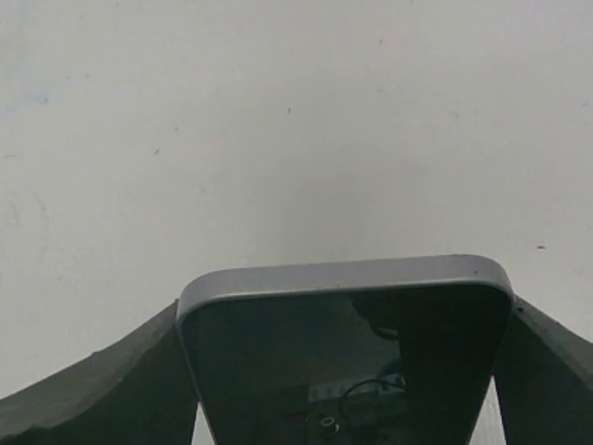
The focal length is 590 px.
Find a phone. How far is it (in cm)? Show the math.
Position in the image: (343, 375)
Edge pixels: (203, 411), (484, 392)
Apparent span = √((484 - 203)² + (411 - 392)²) = 282 px
Physical span ≈ 7.0 cm
Distance = focal length · physical span / apparent span = 590 · 7.0 / 282 = 14.6 cm
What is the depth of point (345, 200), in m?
0.310
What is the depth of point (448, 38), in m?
0.329
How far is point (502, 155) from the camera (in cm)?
31.0
